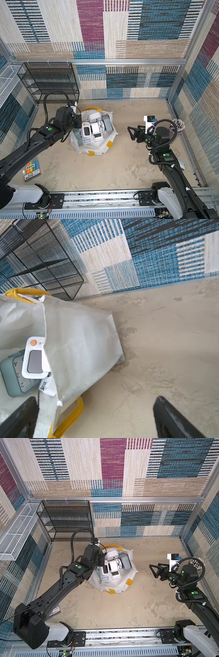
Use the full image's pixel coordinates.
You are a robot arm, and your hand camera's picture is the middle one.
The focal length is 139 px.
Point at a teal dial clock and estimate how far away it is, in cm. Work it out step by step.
Pixel: (12, 376)
Edges: (8, 356), (26, 391)
Span in the image = √((26 - 8)² + (391 - 356)²) = 39 px
Real span ≈ 9.9 cm
Depth = focal length × real span / span in the image = 139 × 9.9 / 39 = 35.3 cm
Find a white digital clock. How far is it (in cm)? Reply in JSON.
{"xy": [34, 360], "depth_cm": 35.2}
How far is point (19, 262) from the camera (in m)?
0.757
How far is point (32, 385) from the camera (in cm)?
38.2
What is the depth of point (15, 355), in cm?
37.0
